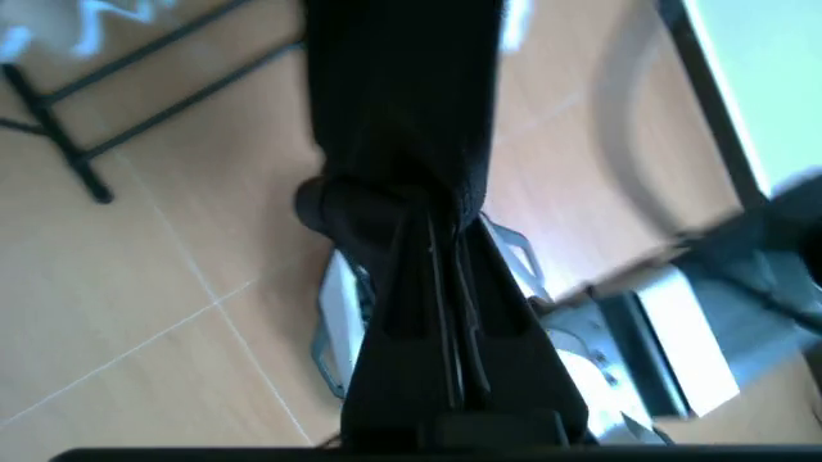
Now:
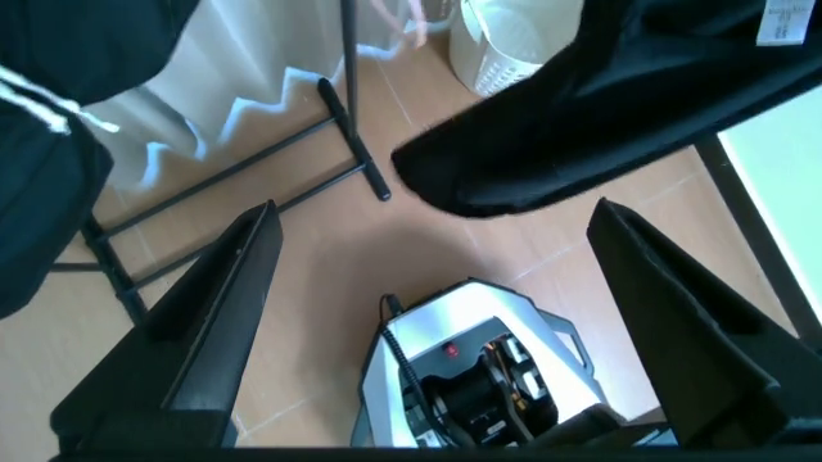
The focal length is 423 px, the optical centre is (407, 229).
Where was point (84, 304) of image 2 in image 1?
[32, 175]
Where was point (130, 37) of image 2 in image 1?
out of view
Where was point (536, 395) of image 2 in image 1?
hidden
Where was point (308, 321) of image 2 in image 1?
[272, 193]
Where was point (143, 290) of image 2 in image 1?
[95, 161]
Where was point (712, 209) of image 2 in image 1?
[674, 88]
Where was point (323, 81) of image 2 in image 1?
out of view
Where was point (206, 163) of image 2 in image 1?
[152, 24]
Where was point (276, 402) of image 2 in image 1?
[244, 273]
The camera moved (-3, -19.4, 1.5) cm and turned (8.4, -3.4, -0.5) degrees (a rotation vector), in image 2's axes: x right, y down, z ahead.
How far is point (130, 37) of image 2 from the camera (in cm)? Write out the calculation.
Match in image 1: out of view, so can't triangulate
Estimated depth ≈ 50.8 cm
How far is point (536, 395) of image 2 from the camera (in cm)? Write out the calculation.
Match in image 1: hidden, so can't triangulate
Estimated depth ≈ 105.5 cm
